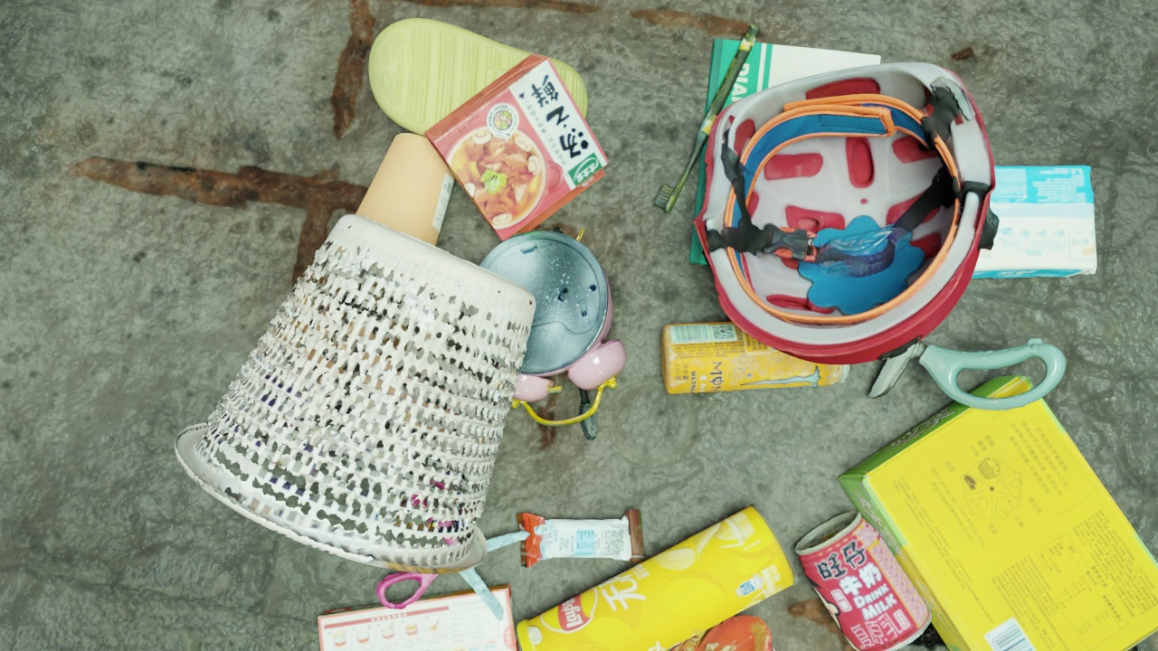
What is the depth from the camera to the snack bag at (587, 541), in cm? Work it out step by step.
Edge pixels: (521, 543), (642, 537)
Physical span across the view ≈ 10.0 cm
Span in the image = sqrt((642 - 521)^2 + (543 - 537)^2) = 121 px
Focal length ≈ 830 px
Distance = focal length * physical span / span in the image = 830 * 10.0 / 121 = 68.6 cm
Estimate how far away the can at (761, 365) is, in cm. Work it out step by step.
Edge pixels: (662, 375), (849, 366)
Physical span across the view ≈ 15.4 cm
Span in the image = sqrt((849 - 662)^2 + (375 - 366)^2) = 187 px
Distance = focal length * physical span / span in the image = 830 * 15.4 / 187 = 68.4 cm
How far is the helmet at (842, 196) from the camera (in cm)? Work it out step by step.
Edge pixels: (846, 68), (846, 364)
Physical span across the view ≈ 22.4 cm
Span in the image = 364 - 68 = 296 px
Distance = focal length * physical span / span in the image = 830 * 22.4 / 296 = 62.8 cm
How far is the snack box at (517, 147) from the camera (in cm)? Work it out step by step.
Edge pixels: (464, 191), (577, 107)
Physical span across the view ≈ 11.6 cm
Span in the image = sqrt((577 - 464)^2 + (191 - 107)^2) = 141 px
Distance = focal length * physical span / span in the image = 830 * 11.6 / 141 = 68.3 cm
